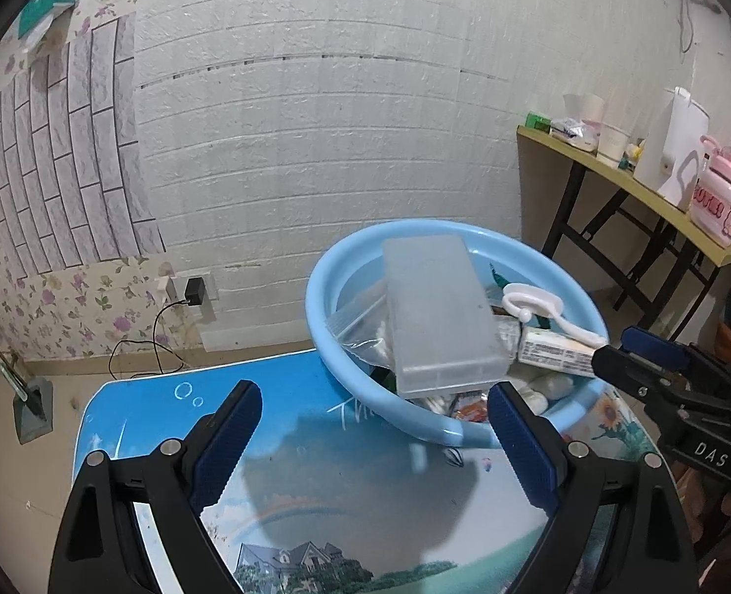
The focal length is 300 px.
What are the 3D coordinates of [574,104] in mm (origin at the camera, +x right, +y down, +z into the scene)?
(451, -422, 440)

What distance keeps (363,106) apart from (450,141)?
0.727ft

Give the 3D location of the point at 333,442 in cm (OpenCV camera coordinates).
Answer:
(-2.7, 11.7, 22.4)

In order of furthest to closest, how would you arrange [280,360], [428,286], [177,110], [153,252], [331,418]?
1. [153,252]
2. [177,110]
3. [280,360]
4. [331,418]
5. [428,286]

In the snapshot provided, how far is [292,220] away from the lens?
0.669m

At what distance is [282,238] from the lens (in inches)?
27.28

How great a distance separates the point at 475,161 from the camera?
66.8cm

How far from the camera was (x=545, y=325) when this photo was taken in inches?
8.24

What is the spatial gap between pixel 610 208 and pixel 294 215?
2.682 feet

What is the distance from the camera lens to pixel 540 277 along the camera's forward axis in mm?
282

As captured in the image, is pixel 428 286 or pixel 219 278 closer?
pixel 428 286

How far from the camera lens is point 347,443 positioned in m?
0.224

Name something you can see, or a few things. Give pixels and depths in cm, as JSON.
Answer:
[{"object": "white hook", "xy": [528, 299], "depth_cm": 20.8}, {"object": "yellow-topped side table", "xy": [618, 176], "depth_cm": 38.1}, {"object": "tissue pack", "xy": [554, 351], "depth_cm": 16.8}, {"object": "charger", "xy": [192, 290], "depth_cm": 65.6}, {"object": "small printed table", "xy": [292, 512], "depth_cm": 17.5}, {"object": "zip bag", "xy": [356, 324], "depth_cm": 18.5}]

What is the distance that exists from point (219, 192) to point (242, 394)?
0.612 meters

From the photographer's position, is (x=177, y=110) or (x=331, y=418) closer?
(x=331, y=418)

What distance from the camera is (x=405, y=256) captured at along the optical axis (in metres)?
0.200

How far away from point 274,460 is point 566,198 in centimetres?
86.8

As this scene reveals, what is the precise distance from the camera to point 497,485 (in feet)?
0.629
